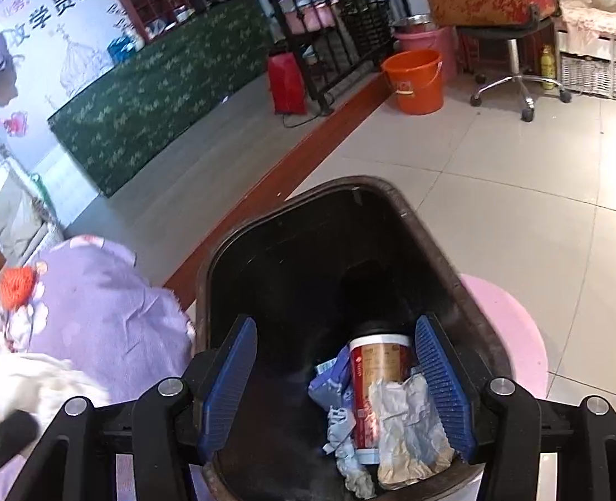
How far off is the red-brown paper cup located at (376, 372) from whoever took this picture? Use a full sentence.
Answer: The camera is separated from the red-brown paper cup located at (376, 372) by 38.4 cm.
How far is the surface at (484, 19) from where the picture was taken? Use a full sentence.
Answer: The camera depth at the surface at (484, 19) is 95.2 cm.
Is the surface at (140, 121) more in the foreground than the surface at (473, 169)?
Answer: no
Tell me the distance from the viewpoint to the surface at (84, 154). Use a full sentence.
Answer: The surface at (84, 154) appears at a camera distance of 187.2 cm.
In the actual world, the surface at (306, 43) is how far from the red-brown paper cup located at (376, 372)? Use a full sentence.
Answer: The surface at (306, 43) and the red-brown paper cup located at (376, 372) sit about 143.1 cm from each other.
The surface at (101, 398): less than 10 cm from camera?
Answer: no
Estimate how far from the lens the surface at (306, 43) is. Use a full sentence.
Answer: The depth of the surface at (306, 43) is 133.2 cm.
Depth reading at the surface at (458, 293)? Use a full sentence.
Answer: In camera coordinates, the surface at (458, 293) has a depth of 20.2 cm.
